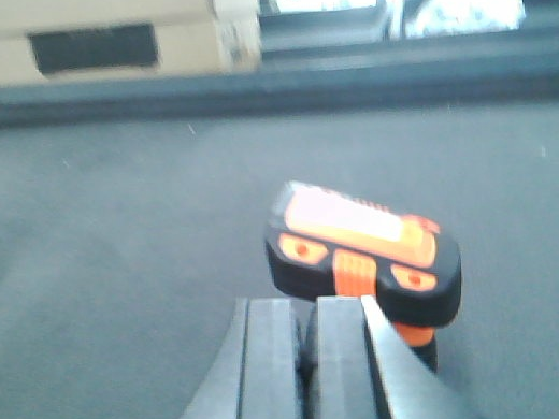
Query: Depth ordering question: pixel x=166, y=348 in front of the cardboard carton @ x=108, y=9 relative to the camera? (yes/no)
Result: yes
Query: What is the distance between the camera and the scanner @ x=362, y=255?
Result: That's 27.6 centimeters.
Query: What's the camera's distance to pixel x=254, y=221?
Result: 64.1 centimeters from the camera.
